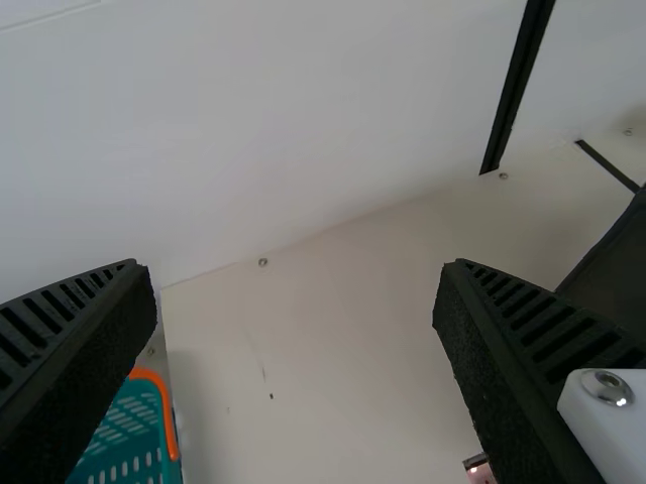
Let me know the depth of the teal basket @ x=126, y=434. Give it in centimeters.
59.5
From the camera, how far is pixel x=509, y=354? Give it in centimeters.
8.0
Depth estimate for pixel x=447, y=122, please. Give it in centimeters.
56.1
Looking at this photo, would you say pixel x=206, y=28 is nearer to the camera than pixel x=420, y=72?
yes
